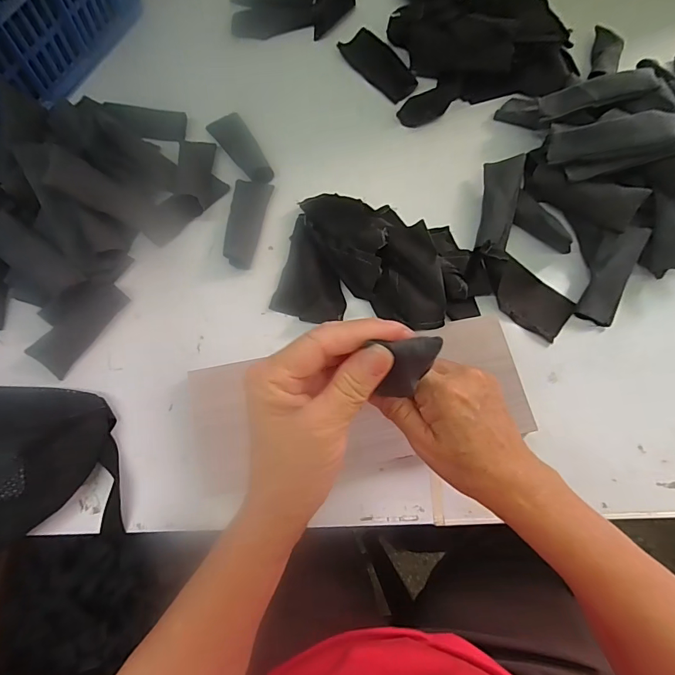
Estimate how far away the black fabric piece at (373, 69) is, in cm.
52.5
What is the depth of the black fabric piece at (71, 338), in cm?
42.5
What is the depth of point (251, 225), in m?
0.452
